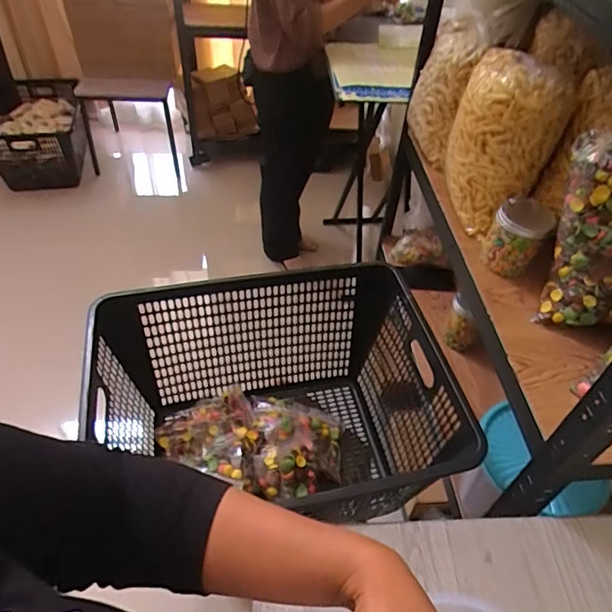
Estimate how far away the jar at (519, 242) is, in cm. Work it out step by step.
Edges: (538, 201), (489, 269)
True span: about 14.2 cm
Span in pixels = sqrt((538 - 489)^2 + (269 - 201)^2) = 84 px
Focal length: about 500 px
Depth = focal length * true span / span in pixels = 500 * 14.2 / 84 = 84.5 cm
